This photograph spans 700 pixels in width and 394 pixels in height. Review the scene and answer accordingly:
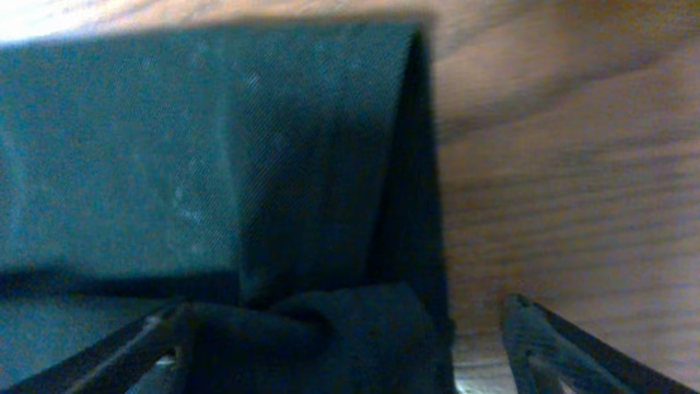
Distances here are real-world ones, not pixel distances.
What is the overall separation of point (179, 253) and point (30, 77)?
3.81 inches

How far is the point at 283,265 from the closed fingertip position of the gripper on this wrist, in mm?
28

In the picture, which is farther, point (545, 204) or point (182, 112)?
point (182, 112)

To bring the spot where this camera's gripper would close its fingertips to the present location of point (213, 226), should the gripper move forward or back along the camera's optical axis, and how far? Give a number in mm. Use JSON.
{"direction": "forward", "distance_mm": 23}

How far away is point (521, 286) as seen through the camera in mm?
98

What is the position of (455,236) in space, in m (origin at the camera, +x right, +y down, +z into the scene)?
(0.031, 0.012, 0.102)

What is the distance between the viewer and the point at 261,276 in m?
0.11

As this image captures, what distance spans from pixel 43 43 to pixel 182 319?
0.13m

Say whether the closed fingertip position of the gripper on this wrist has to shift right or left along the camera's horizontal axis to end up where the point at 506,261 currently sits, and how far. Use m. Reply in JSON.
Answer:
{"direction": "right", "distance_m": 0.045}

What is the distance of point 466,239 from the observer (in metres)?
0.10

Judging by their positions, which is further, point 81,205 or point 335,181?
point 81,205

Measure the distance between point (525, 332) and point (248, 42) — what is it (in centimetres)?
11.5

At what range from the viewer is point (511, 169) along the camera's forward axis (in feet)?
0.32

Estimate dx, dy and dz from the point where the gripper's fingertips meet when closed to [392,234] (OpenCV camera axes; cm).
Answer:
(1.4, -2.3, 1.0)

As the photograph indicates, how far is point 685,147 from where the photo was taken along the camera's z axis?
8.9cm

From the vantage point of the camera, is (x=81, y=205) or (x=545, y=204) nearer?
(x=545, y=204)

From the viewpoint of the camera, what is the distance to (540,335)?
0.08m

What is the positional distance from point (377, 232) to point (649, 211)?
71 millimetres

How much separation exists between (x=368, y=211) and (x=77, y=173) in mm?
112

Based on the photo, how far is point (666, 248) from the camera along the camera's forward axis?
90 mm

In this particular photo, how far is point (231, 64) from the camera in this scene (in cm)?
11.5

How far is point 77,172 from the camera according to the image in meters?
0.13

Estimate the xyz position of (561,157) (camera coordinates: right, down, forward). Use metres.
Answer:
(0.058, -0.010, 0.096)

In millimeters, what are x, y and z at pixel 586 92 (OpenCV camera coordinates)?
(64, -28, 94)

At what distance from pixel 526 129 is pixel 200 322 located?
0.11 meters
